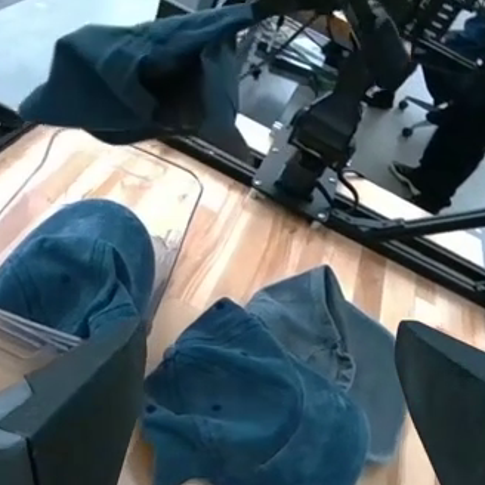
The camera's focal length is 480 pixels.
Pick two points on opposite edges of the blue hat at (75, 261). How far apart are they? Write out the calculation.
Actual size ≈ 14.3 cm
Edges: (22, 242), (151, 290)
Size in pixels = √((151 − 22)² + (290 − 242)²) = 138 px
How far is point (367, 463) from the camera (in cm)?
51.1
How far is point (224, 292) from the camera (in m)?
0.600
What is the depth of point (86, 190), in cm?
63.5
